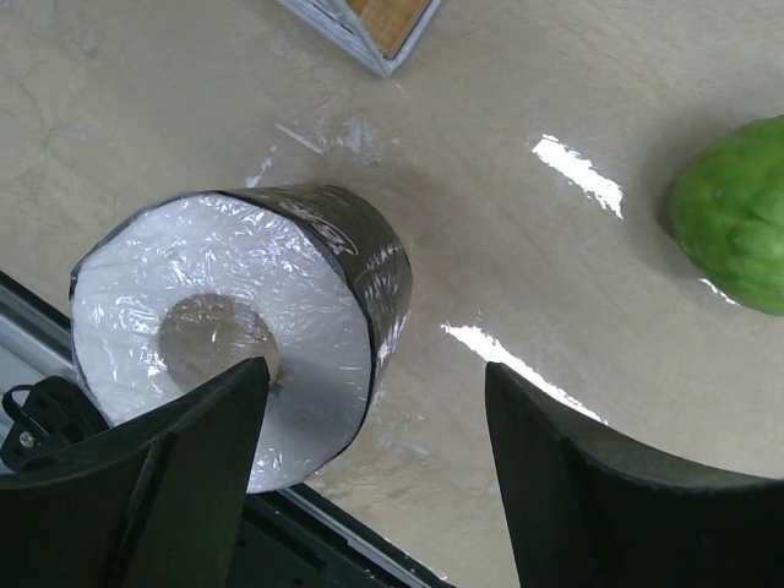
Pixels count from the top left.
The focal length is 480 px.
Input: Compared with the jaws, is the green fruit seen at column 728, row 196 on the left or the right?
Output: Hmm, right.
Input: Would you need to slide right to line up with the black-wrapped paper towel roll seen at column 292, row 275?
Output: no
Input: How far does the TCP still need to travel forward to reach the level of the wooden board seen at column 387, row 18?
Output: Around 14.0 cm to go.
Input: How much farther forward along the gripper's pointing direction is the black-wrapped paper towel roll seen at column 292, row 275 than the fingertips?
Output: Around 1.5 cm forward.
